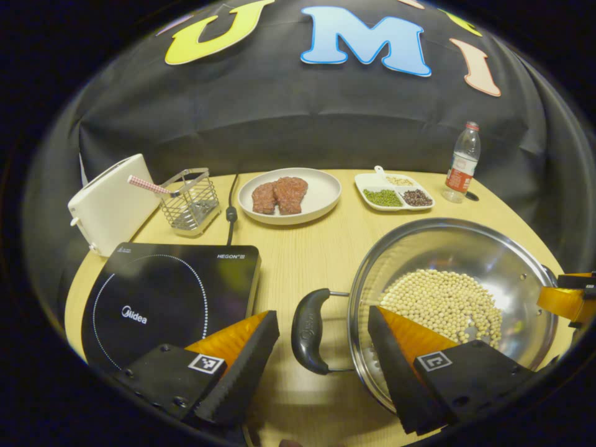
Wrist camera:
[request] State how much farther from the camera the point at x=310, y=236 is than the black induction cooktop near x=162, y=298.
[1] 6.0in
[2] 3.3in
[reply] 1
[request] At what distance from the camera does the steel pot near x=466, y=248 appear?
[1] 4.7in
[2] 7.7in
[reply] 2
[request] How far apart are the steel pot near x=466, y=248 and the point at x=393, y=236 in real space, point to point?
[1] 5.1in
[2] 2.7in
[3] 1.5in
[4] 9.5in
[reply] 1
